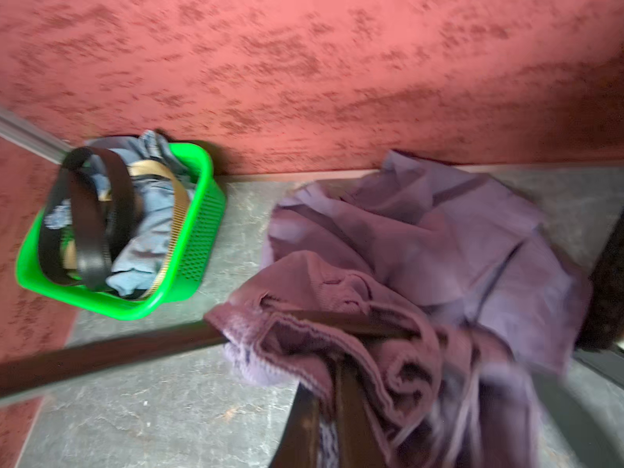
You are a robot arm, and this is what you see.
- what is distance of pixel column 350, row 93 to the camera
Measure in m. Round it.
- 0.30 m
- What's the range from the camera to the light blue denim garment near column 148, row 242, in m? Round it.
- 0.42 m
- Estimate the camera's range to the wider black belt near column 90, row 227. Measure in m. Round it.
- 0.41 m
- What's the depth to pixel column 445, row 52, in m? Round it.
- 0.24 m
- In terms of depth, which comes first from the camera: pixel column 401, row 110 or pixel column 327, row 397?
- pixel column 327, row 397
